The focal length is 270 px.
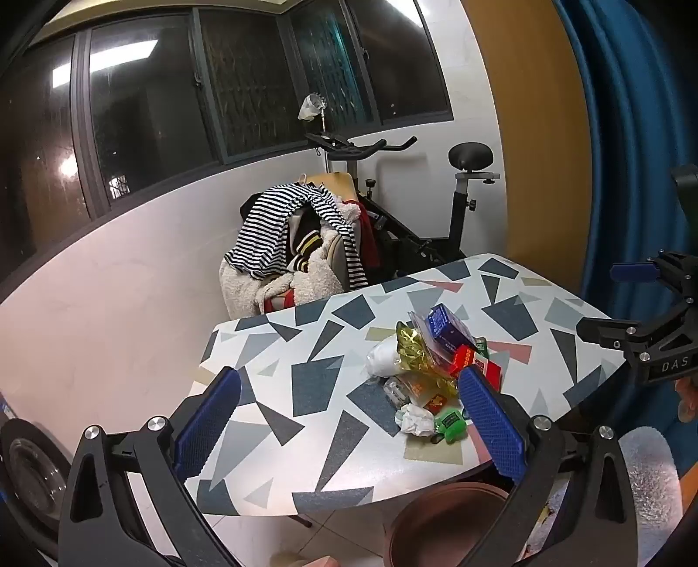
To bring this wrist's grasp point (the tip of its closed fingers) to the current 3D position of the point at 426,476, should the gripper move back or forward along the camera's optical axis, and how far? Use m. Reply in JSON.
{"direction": "forward", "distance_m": 0.166}

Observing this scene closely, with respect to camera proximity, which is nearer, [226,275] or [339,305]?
[339,305]

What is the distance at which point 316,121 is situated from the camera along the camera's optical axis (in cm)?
159.0

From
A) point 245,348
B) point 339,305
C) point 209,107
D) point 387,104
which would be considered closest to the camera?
point 245,348

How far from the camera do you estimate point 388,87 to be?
4.176 feet

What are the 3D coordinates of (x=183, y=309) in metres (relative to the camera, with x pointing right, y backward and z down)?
(-0.746, -1.065, 0.091)

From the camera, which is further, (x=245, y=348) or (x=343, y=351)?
(x=245, y=348)

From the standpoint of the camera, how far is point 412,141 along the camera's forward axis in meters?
1.220

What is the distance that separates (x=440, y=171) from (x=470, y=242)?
1.427 feet

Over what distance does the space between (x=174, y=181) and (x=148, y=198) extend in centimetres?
20.3

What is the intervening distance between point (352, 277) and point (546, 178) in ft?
2.506

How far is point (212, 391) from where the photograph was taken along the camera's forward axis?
0.087 metres

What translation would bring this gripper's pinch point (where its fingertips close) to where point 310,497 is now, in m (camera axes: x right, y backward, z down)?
(-0.052, -0.167, 0.263)

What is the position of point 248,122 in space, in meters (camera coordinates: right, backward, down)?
(-0.642, -1.418, -1.089)

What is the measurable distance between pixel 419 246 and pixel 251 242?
2.328ft

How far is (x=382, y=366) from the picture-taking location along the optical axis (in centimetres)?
44.5

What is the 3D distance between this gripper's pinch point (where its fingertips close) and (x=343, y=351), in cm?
46.0

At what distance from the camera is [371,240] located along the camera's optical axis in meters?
1.214

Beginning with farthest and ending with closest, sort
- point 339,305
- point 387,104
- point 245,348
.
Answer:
point 387,104 → point 339,305 → point 245,348

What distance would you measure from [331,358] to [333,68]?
1994 millimetres

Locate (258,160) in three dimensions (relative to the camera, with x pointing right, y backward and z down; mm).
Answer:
(-491, -1318, -721)

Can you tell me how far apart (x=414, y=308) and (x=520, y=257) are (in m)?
0.449

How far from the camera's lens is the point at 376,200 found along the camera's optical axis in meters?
1.629

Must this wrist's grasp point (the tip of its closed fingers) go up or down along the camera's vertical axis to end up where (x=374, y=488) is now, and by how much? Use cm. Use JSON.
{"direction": "down", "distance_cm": 24.1}

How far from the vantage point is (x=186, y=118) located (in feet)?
3.420

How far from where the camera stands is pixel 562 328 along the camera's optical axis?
0.435 metres

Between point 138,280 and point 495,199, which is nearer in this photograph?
point 138,280
